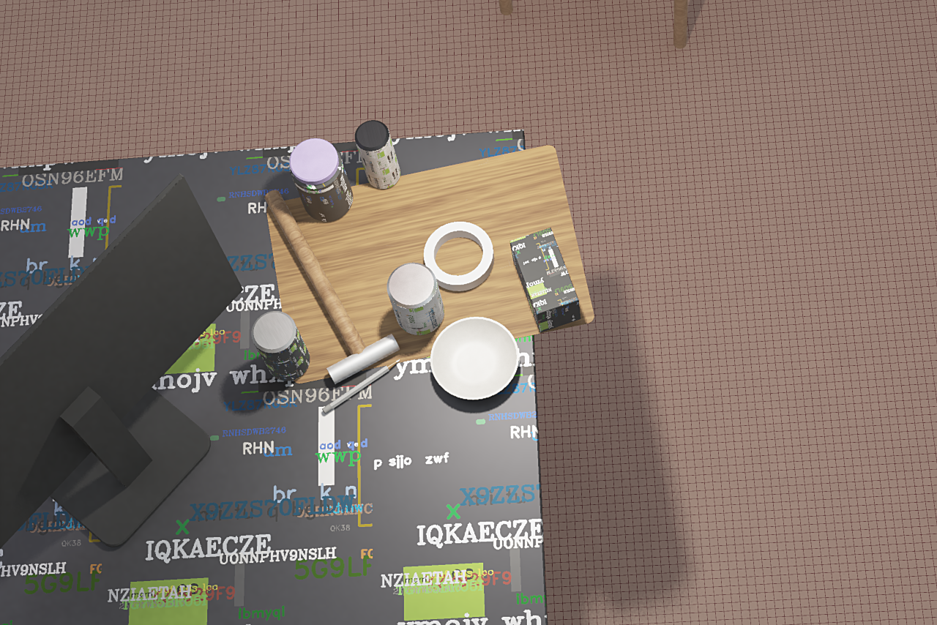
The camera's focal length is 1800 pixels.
Operator: Give me the depth of the can at [416, 298]. Use a full sentence.
Robot: Along the camera's viewing axis, the can at [416, 298] is 2.62 metres out.
Operator: i need the depth for pixel [345, 207]
Use a full sentence.
Robot: The scene depth at pixel [345, 207] is 2.79 metres.
Operator: the depth at the pencil at [358, 387]? Use a full sentence.
Robot: Looking through the camera, the pencil at [358, 387] is about 2.69 metres away.
Operator: How far is pixel [313, 159] located from the pencil at [358, 387]? Use a full sentence.
Robot: Between pixel [313, 159] and the pencil at [358, 387], the distance is 0.35 metres.
Operator: Tell me the distance from the camera to the monitor at [109, 372]. Use a full sentence.
Robot: In this image, the depth of the monitor at [109, 372] is roughly 2.46 metres.
